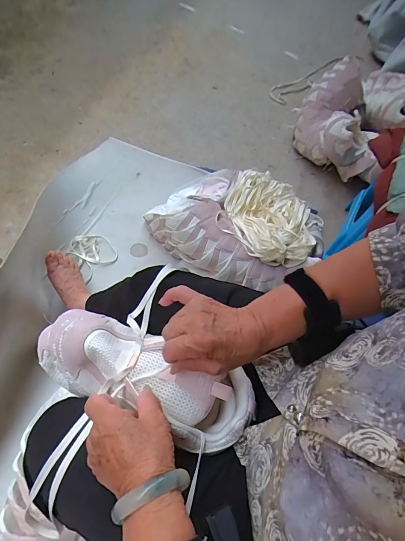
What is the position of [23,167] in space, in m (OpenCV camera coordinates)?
(-0.601, -0.346, 1.097)

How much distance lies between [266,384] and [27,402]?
2.011ft

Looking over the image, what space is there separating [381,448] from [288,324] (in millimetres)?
141

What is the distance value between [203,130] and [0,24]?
121.2cm

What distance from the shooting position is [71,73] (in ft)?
4.591

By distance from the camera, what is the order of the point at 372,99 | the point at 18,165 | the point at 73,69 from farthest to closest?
the point at 73,69, the point at 372,99, the point at 18,165

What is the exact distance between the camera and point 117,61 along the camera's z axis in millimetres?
1434

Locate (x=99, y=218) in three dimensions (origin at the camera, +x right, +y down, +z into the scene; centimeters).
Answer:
(-30.7, -15.5, 97.7)

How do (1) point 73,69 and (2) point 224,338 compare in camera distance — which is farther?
(1) point 73,69

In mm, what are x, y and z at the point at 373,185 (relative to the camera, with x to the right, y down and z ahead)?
(482, -241, 924)

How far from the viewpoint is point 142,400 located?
1.085ft

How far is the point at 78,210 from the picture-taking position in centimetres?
97.5

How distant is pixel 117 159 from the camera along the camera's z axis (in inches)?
44.12

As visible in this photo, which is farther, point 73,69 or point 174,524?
point 73,69

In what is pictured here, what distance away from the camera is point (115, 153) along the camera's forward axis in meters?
1.131

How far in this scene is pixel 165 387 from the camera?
0.372 metres

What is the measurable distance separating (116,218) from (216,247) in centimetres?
37.4

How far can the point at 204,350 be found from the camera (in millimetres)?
315

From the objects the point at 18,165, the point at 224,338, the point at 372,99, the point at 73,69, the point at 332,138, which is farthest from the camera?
the point at 73,69

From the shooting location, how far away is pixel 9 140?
1.166m

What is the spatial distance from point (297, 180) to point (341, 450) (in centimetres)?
105.3

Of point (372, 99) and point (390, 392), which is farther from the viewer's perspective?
point (372, 99)

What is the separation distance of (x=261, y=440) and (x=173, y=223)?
1.914 feet
